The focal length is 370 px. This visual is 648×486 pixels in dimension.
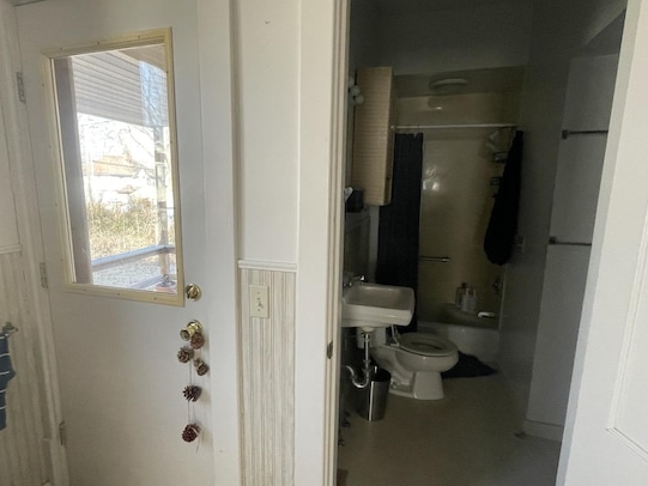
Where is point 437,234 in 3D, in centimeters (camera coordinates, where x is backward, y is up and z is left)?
(-341, 8, -102)

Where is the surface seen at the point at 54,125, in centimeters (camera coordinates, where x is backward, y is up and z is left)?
(-133, 44, 100)

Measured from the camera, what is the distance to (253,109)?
3.58ft

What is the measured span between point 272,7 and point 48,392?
5.66 ft

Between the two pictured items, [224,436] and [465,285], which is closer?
[224,436]

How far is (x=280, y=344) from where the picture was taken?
3.88 ft

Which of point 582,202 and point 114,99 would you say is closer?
point 114,99

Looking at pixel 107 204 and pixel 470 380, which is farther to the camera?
pixel 470 380

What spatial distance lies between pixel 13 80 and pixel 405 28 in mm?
2546

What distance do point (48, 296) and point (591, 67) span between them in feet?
8.60

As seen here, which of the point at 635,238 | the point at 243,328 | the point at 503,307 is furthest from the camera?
the point at 503,307

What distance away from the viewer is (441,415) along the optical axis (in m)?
2.36

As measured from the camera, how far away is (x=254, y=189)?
1.13 metres

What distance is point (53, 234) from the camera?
1.40 m

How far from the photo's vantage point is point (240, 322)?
3.92ft

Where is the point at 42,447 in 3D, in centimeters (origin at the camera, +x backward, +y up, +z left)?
(-152, -90, 124)

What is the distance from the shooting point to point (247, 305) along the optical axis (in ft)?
3.88

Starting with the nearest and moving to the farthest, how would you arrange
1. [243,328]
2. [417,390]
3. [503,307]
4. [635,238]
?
[635,238]
[243,328]
[417,390]
[503,307]

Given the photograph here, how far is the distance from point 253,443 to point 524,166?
2446 millimetres

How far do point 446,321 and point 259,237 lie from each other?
2.72 metres

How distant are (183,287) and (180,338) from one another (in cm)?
20

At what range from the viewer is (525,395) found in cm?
227

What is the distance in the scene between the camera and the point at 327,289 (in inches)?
43.9
